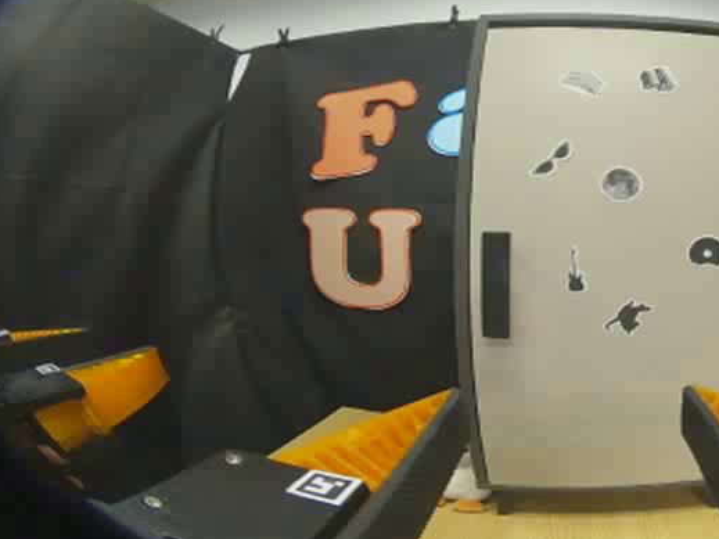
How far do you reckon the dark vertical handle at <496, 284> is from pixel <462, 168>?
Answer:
157mm
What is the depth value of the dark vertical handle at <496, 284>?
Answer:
451mm
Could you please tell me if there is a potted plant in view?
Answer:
No, there is no potted plant in view.
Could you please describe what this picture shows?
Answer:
Black and orange gripper parts are in front of a black curtain with decorative letters on it, next to a pale door with a dark frame and several black-and-white stickers.
